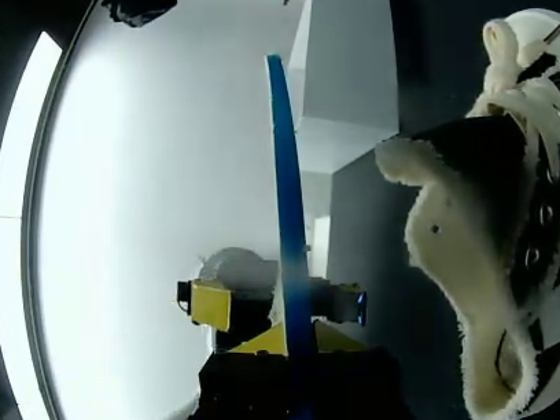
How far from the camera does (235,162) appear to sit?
60.66 inches

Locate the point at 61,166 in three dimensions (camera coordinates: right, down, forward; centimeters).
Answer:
(-142.2, -28.9, 146.8)

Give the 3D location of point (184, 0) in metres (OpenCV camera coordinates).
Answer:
(-0.705, -1.483, 1.585)

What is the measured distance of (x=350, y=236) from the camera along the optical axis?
1.839 feet

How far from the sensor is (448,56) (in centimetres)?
24.9

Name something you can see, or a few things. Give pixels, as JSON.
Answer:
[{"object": "shoe", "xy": [551, 239]}, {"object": "insole", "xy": [282, 210]}]

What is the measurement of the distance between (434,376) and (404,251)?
162mm

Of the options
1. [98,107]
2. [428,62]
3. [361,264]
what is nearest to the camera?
[428,62]

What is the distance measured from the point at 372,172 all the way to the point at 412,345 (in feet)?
0.949

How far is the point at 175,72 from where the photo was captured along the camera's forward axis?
60.90 inches

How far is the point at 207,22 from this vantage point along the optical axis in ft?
5.180

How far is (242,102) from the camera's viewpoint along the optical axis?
1562mm

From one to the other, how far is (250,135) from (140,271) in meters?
0.971

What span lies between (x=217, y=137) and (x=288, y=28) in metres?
0.871

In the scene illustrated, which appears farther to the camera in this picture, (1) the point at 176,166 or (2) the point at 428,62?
(1) the point at 176,166

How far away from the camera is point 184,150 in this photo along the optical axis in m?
1.525

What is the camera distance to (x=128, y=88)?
152.6cm

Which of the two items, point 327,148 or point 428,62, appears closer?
point 428,62
